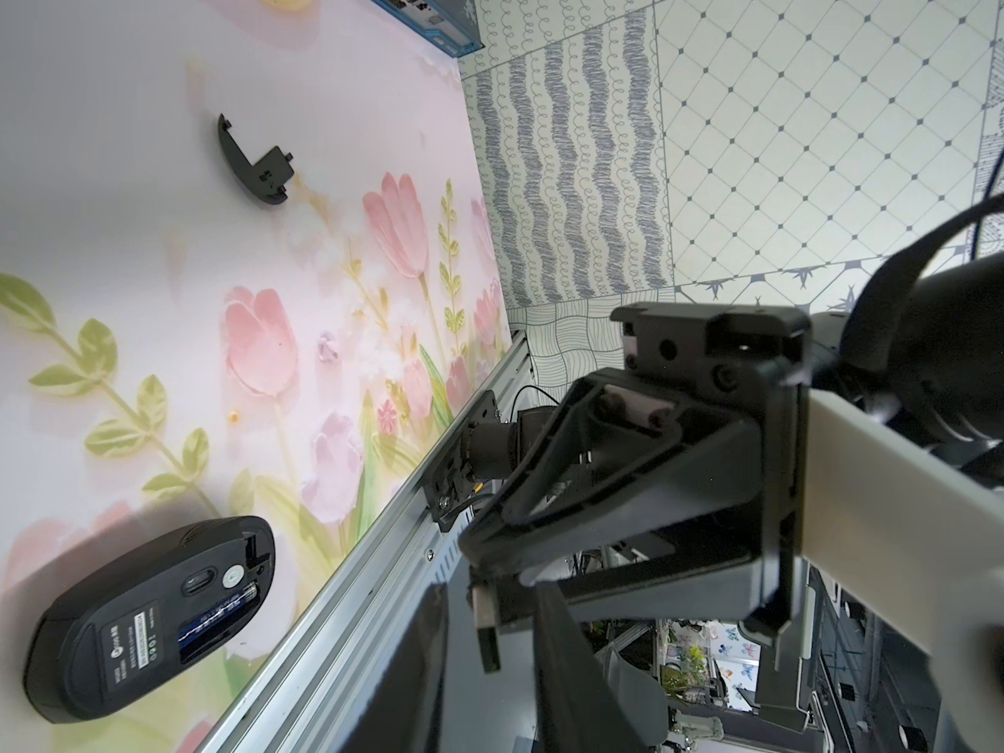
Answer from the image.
1. What's the grasp width for the black mouse at (159, 619) in cm?
5.9 cm
2. Looking at this photo, is the wireless mouse receiver at (487, 619) or the black mouse at (159, 619) farther from where the picture was taken?
the black mouse
